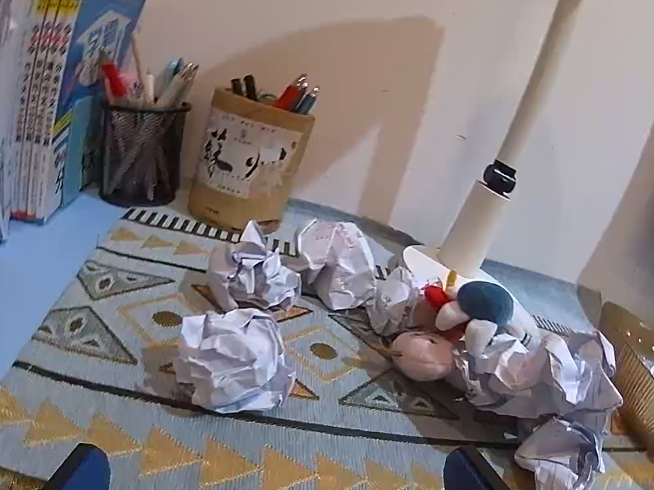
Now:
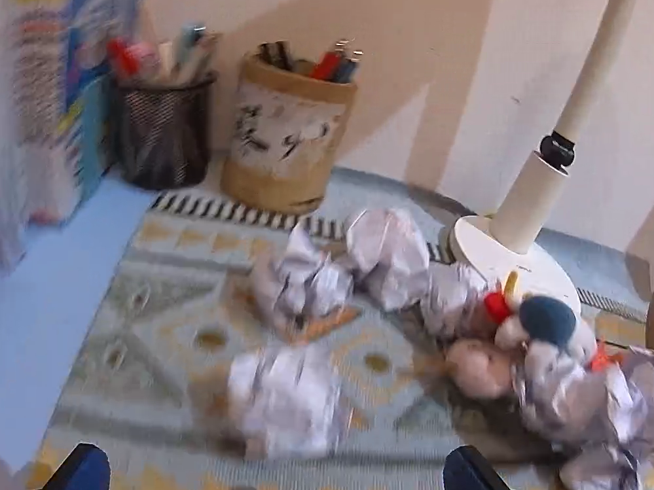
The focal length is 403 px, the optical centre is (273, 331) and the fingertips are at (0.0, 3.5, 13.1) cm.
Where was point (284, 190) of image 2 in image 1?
[244, 209]
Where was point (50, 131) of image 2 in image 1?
[42, 133]
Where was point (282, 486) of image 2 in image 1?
[227, 440]
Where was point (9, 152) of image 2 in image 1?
[6, 144]
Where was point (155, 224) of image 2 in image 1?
[125, 228]
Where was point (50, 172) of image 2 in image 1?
[37, 171]
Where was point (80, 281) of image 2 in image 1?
[51, 267]
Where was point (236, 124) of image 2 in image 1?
[205, 148]
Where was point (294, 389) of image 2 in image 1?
[240, 337]
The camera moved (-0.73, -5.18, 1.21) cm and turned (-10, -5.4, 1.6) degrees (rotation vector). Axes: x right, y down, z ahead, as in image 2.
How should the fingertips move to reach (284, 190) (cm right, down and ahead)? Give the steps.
Same point in image 1: (244, 209)
Lens distortion: small
Corrected for the turn = (244, 209) rotated by (10, 5.4, -1.6) degrees = (277, 128)
Shift in y = 128 − 190 = -62 px
Pixels from centre = 128 − 331 = -203 px
Depth = (focal length × move down − pixels from centre × move ahead) ÷ shift = (403 × (-5.18) − (-203) × 1.21) ÷ (-62) = (-2087.54 − (-245.63)) ÷ (-62) = -1841.91 ÷ (-62) = 29.7 cm
Right of the camera ≈ 0.8 cm
Down from the camera ≈ -10.9 cm
Offset = (right, down, depth) − fingertips = (0.8, -10.9, 29.7) − (0.0, 3.5, 13.1) = (0.8, -14.4, 16.6) cm
If I closed now, would that point be between the fingertips? no
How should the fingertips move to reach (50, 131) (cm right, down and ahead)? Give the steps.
Same point in image 1: (42, 133)
Lens distortion: too large to triangulate
Depth by eye ≈ 20.9 cm
Right of the camera ≈ -14.5 cm
Down from the camera ≈ -13.0 cm
Offset = (right, down, depth) − fingertips = (-14.5, -13.0, 20.9) − (0.0, 3.5, 13.1) = (-14.5, -16.5, 7.8) cm
If I closed now, would that point be between the fingertips? no
